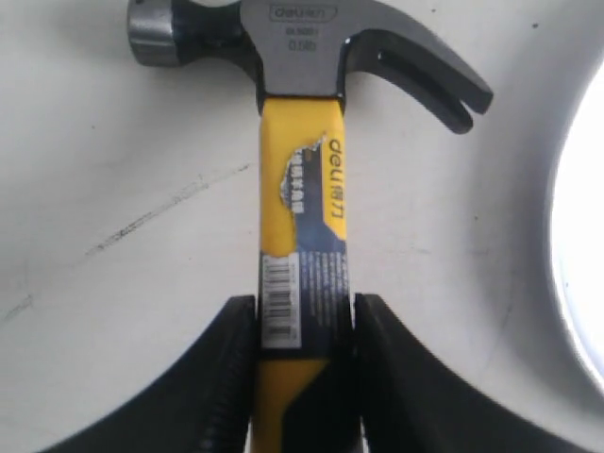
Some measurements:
Depth reading at the point at <439, 91>? Close to 0.139 m.
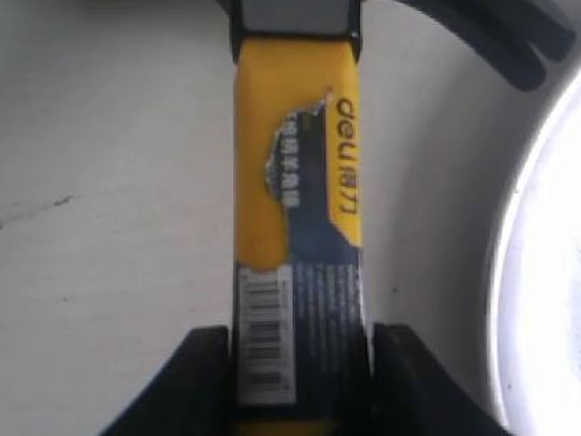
Depth reading at the point at <131, 203>? Close to 0.164 m.
